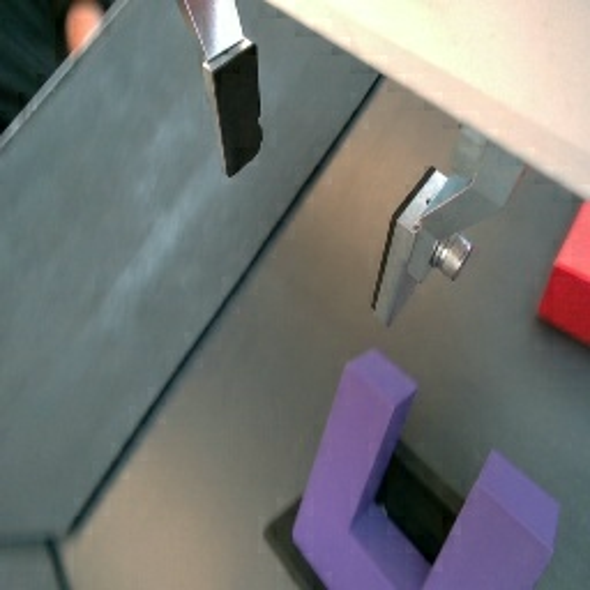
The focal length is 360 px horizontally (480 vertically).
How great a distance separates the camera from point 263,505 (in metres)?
0.268

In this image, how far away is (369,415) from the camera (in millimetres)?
180

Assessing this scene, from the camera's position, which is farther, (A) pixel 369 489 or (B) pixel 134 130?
(B) pixel 134 130

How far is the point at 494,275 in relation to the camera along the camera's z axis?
0.901 ft

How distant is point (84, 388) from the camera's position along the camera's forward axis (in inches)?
12.27

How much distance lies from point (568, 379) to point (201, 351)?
285mm

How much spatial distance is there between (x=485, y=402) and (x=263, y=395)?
0.543ft

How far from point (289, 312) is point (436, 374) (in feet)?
0.419

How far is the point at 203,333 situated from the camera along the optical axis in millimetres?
344

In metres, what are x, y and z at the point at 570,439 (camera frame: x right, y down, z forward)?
(0.175, 0.068, 0.222)

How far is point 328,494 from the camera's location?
0.663ft

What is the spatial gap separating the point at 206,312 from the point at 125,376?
83mm

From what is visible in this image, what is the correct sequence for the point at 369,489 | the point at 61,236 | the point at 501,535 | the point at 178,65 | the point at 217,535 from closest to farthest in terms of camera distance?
1. the point at 501,535
2. the point at 369,489
3. the point at 217,535
4. the point at 61,236
5. the point at 178,65

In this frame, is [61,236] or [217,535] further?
[61,236]

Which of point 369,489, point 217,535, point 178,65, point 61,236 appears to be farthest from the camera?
point 178,65

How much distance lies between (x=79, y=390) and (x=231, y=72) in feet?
0.860

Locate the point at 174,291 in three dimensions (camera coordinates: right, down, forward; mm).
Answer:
(-106, -2, 332)

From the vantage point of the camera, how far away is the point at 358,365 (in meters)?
0.189

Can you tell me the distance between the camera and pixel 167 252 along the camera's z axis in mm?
331

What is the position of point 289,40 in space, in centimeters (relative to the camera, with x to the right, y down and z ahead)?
(0.1, -19.5, 36.5)

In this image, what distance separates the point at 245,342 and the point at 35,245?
0.623 ft

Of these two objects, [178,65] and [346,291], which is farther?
[178,65]

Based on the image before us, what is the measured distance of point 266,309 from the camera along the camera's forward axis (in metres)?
0.332
